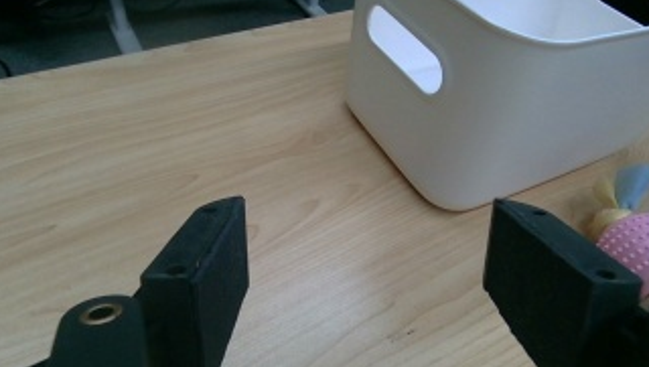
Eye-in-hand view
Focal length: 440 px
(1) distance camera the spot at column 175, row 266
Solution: Relative to the camera, the spot at column 175, row 266 sits at a depth of 7.2 centimetres.
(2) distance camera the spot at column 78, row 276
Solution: Relative to the camera, the spot at column 78, row 276 sits at a depth of 26.3 centimetres.
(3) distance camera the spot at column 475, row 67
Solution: Relative to the camera, the spot at column 475, row 67 sits at a depth of 24.2 centimetres.
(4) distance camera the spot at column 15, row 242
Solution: Relative to the camera, the spot at column 15, row 242 sits at a depth of 27.3 centimetres.
